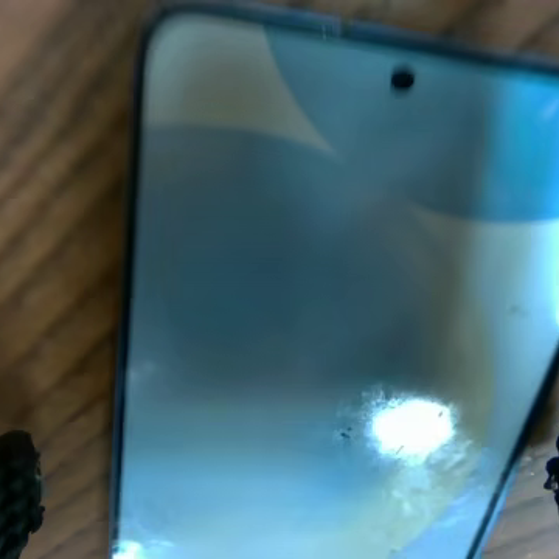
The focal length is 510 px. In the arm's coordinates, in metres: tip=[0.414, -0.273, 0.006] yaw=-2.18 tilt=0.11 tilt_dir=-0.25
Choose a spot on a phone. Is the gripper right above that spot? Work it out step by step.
Phone: at (387, 173)
Where the gripper would land: (280, 446)
Offset right in the picture ~ 0.016 m
Offset up in the picture ~ 0.054 m
Picture right, in the arm's axes = (cos(yaw), sin(yaw)) = (cos(-2.18), sin(-2.18)) = (-0.572, -0.820)
Picture up, in the arm's axes = (-sin(yaw), cos(yaw)) = (0.820, -0.572)
Move = offset right * picture right + offset up * picture up = 0.016 * (-0.572, -0.820) + 0.054 * (0.820, -0.572) = (0.035, -0.044) m
New position = tip + move = (0.414, -0.273) + (0.035, -0.044) = (0.449, -0.317) m
Length of the move = sqrt(0.035**2 + (-0.044)**2) = 0.056 m
Lined up (within 0.02 m)? 0.056 >= 0.02, so no
